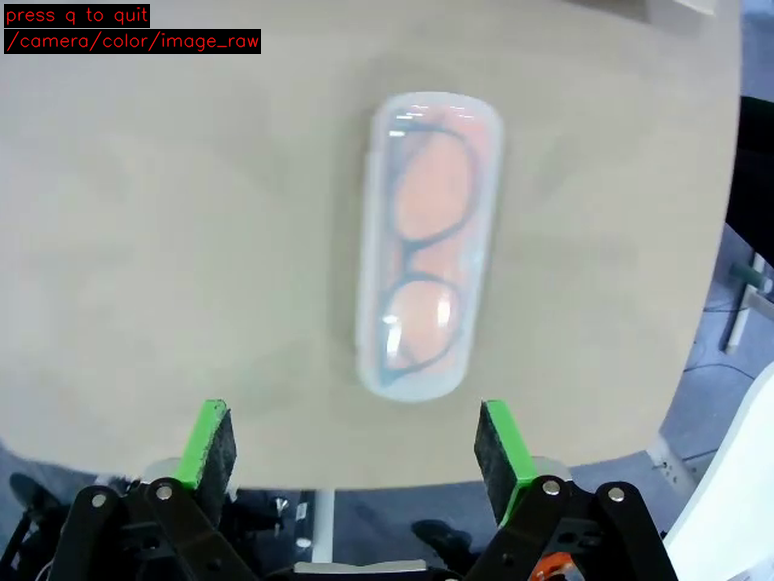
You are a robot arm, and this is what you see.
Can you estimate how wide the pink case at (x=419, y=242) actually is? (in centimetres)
7.2 cm.
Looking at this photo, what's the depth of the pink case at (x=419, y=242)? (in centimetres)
23.6 cm.
